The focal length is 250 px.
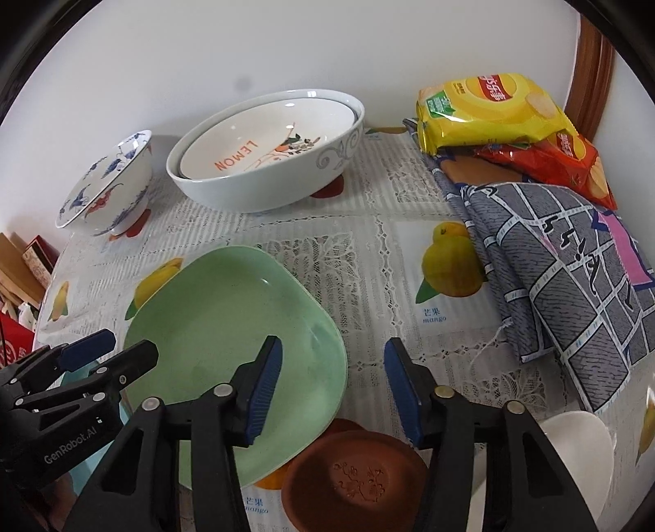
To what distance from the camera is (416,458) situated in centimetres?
9.1

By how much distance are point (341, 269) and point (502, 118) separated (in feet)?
0.735

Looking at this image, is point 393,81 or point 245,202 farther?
point 393,81

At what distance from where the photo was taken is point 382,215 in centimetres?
20.7

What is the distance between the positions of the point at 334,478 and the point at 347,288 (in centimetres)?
12.3

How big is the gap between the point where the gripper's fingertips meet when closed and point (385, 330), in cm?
4.3

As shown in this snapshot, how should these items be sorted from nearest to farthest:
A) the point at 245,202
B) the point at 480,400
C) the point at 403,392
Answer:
1. the point at 403,392
2. the point at 480,400
3. the point at 245,202

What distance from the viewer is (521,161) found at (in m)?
0.203

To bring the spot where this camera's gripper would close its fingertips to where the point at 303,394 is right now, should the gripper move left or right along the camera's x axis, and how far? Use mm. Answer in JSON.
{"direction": "left", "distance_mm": 18}

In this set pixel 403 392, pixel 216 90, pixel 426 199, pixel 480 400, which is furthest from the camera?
pixel 216 90

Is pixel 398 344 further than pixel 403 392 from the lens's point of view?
Yes

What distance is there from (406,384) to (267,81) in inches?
13.87

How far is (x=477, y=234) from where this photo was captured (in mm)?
174

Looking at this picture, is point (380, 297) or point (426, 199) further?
point (426, 199)

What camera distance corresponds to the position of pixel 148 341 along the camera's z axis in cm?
12.4

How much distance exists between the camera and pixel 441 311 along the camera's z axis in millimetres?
160

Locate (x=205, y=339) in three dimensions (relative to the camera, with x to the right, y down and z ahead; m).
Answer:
(-0.091, 0.043, 0.161)

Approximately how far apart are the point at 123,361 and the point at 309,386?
113 millimetres

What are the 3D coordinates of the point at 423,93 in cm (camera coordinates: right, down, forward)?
(10.8, -22.0, 22.5)

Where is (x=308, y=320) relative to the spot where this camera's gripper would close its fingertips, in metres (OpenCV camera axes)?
(-0.016, -0.011, 0.025)

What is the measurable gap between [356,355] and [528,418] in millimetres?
110

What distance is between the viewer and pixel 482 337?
14.6cm

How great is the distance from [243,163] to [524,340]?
0.313 meters

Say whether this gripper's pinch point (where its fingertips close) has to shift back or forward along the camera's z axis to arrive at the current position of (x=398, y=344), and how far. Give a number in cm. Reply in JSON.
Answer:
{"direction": "back", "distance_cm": 2.8}

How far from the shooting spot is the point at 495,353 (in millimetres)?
139

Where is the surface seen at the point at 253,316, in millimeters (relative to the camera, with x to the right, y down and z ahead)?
(-55, 26, 168)

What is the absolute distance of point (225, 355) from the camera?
0.155 metres
